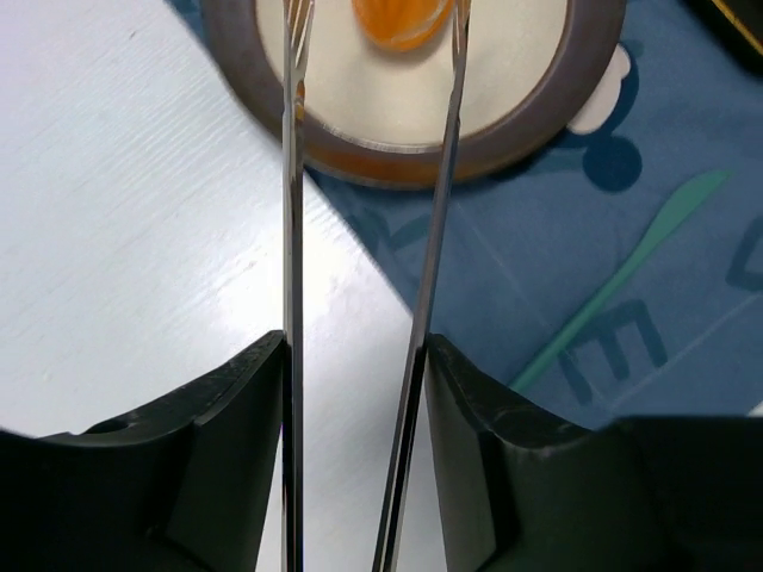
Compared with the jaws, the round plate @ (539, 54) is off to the right.
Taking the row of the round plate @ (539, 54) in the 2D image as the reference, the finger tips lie below it.
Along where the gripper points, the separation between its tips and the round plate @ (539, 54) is 18.3 centimeters.
